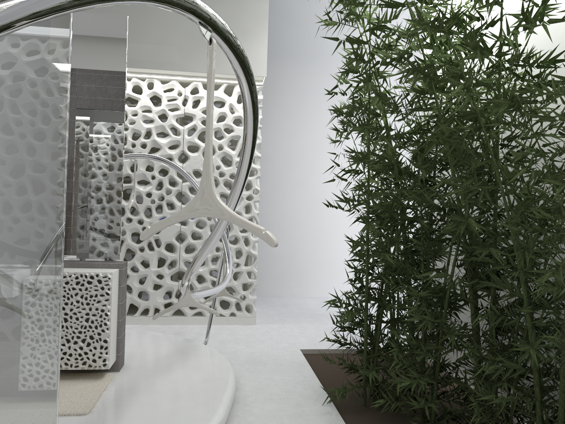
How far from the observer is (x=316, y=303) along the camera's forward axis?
26.4ft

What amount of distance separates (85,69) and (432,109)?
2.71 metres

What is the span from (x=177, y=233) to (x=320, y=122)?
376 centimetres

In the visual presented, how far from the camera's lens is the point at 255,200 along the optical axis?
20.9 ft

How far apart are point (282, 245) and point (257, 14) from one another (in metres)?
4.06

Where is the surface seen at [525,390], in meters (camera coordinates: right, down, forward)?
(1.27, 0.93, 2.56)

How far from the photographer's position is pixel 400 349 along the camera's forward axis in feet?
10.6

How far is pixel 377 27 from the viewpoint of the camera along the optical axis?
3326 mm

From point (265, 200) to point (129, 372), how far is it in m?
5.12

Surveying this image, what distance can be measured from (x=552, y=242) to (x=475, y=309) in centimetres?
92

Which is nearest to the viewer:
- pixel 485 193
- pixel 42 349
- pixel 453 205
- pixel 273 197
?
pixel 42 349

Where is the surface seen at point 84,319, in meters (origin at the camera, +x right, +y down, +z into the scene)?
(-1.44, 0.78, 3.55)

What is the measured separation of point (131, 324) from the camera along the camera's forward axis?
6138 millimetres

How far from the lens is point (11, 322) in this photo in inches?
69.6

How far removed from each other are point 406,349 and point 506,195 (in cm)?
120

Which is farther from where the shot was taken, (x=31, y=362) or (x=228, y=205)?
(x=228, y=205)

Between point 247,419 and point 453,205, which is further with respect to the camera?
point 247,419

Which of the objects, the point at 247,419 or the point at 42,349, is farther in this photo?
the point at 247,419

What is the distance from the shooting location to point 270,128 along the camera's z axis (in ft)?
28.4

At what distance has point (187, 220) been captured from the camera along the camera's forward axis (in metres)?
6.26

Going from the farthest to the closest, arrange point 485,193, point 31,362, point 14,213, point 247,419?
point 247,419, point 485,193, point 31,362, point 14,213

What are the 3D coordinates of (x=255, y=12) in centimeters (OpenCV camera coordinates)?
(-33, -243, 597)

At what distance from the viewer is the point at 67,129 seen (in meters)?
2.34
